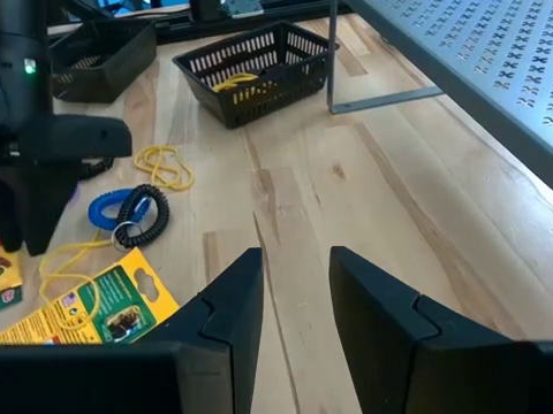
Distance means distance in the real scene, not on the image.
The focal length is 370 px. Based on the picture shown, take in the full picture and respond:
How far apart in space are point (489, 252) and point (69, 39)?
0.56 meters

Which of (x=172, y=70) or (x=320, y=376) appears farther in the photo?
(x=172, y=70)

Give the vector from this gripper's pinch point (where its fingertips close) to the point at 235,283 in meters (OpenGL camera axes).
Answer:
(-0.017, 0.002, 0.029)

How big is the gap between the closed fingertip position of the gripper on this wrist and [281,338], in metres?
0.14

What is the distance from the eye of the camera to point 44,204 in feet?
0.87

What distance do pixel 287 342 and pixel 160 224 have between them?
14.0cm

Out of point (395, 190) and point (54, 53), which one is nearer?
point (395, 190)

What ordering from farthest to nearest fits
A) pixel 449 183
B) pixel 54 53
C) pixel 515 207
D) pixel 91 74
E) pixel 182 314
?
pixel 54 53 → pixel 91 74 → pixel 449 183 → pixel 515 207 → pixel 182 314

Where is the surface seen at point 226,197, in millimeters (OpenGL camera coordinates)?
(-44, 9, -328)

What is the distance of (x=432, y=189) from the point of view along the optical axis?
0.32 m

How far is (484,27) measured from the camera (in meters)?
0.21

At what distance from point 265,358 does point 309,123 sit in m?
0.25

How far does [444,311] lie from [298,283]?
7.73 inches

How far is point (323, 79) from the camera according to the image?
0.42 m

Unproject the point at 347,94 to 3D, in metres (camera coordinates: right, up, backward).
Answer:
(0.081, 0.129, -0.431)

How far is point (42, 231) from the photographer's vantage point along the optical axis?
27.1cm

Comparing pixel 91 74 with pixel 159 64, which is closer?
pixel 91 74

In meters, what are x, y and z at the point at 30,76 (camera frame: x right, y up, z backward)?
(-0.168, 0.089, -0.250)

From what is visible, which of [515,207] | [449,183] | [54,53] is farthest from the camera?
[54,53]

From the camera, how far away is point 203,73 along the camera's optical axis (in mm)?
433

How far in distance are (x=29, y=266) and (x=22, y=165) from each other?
0.09 m

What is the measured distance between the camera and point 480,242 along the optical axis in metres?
0.28

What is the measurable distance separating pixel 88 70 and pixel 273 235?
30.9cm

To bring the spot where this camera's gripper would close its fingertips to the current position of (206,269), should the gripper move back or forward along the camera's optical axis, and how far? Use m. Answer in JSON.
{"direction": "forward", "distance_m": 0.167}

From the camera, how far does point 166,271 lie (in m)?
0.28

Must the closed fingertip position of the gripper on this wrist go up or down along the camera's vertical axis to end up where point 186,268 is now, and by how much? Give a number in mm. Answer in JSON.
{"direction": "down", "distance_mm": 28}

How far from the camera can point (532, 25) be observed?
21.1 centimetres
